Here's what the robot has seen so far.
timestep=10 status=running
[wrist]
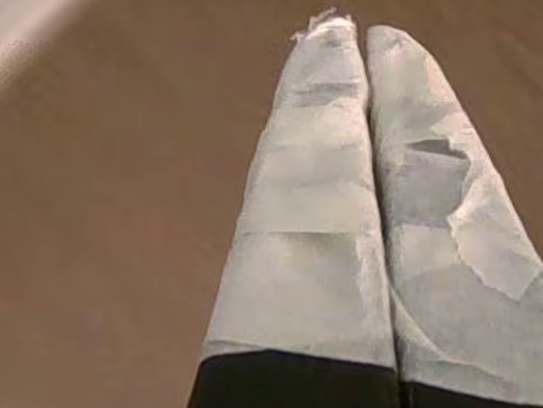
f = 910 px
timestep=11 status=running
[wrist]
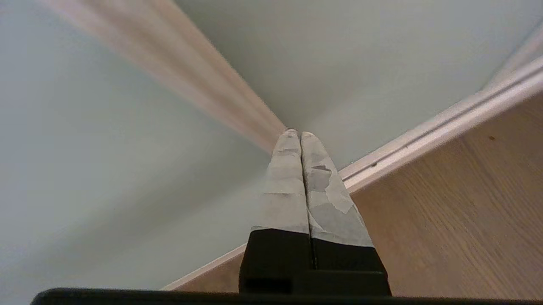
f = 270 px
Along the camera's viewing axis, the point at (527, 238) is 61 centimetres out.
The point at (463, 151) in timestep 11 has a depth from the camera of 70 centimetres.
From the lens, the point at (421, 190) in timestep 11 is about 70 centimetres away.
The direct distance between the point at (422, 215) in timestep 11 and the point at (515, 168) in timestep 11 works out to 24 centimetres.
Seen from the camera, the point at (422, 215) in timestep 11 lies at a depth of 68 centimetres.
